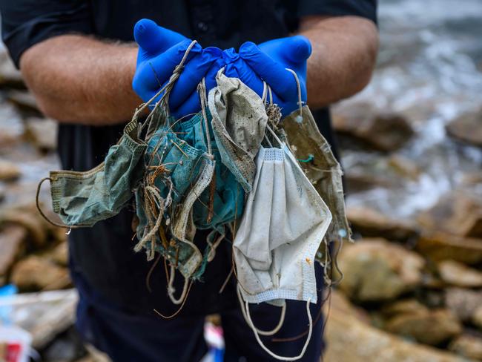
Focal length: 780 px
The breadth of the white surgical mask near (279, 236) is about 92 mm.
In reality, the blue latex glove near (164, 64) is 86 mm wide.
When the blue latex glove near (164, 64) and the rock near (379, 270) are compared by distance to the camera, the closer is the blue latex glove.
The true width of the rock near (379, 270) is 215 mm.
